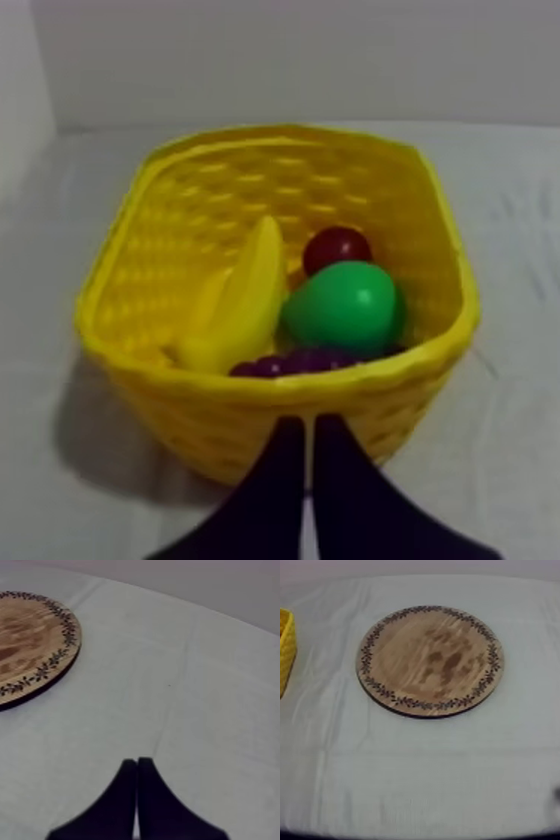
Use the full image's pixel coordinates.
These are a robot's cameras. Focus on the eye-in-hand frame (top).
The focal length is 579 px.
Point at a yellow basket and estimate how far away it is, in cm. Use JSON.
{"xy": [274, 390], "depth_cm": 21.5}
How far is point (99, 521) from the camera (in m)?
0.281
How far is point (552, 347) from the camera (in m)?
0.358
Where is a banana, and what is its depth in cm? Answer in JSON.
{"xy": [242, 298], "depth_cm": 34.3}
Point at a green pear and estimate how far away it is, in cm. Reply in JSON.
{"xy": [341, 305], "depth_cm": 32.0}
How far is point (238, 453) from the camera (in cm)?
25.1
